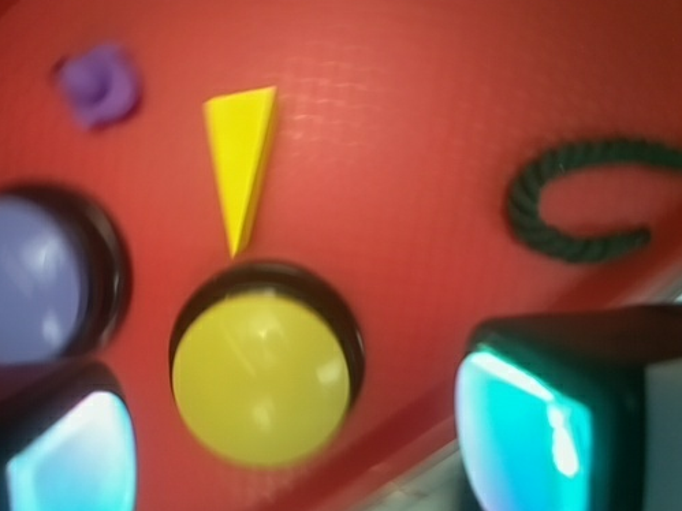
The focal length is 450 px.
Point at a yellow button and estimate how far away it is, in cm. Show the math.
Position in the image: (260, 376)
Endpoints: (220, 301), (299, 458)
Size in the image = √((299 - 220)² + (458 - 301)²) = 176 px
True size ≈ 7.3 cm
Distance = focal length × true size / size in the image = 450 × 7.3 / 176 = 18.7 cm
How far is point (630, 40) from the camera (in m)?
0.192
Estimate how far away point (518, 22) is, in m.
0.195
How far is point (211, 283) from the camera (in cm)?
19.8
